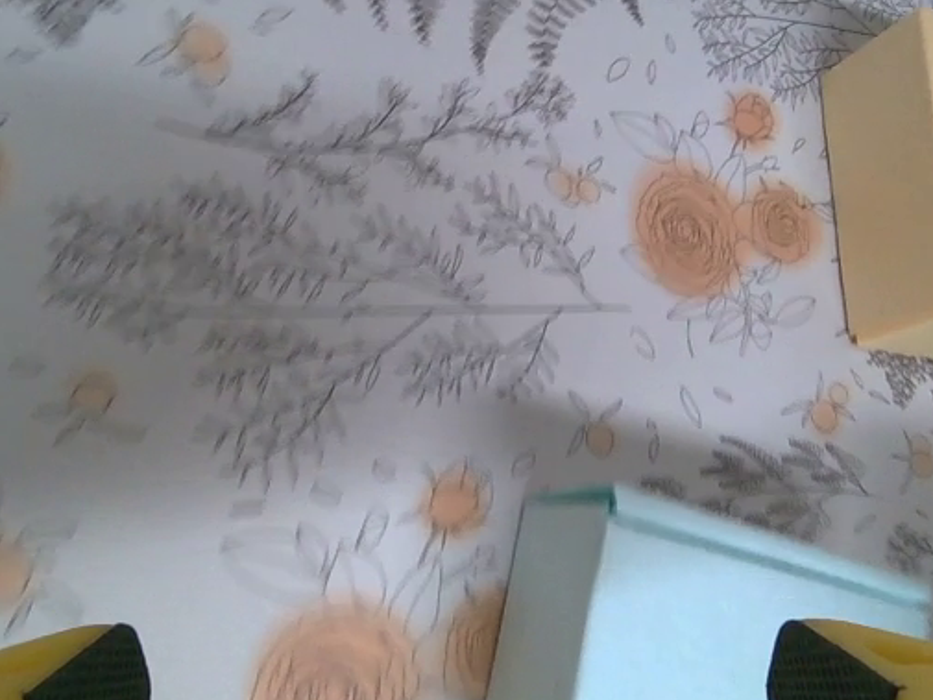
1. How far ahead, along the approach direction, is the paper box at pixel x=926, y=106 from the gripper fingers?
17.5 cm ahead.
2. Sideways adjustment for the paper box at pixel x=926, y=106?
15.0 cm right to line up with the paper box at pixel x=926, y=106.
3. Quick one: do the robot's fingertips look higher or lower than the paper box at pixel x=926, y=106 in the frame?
The robot's fingertips are lower in the frame.
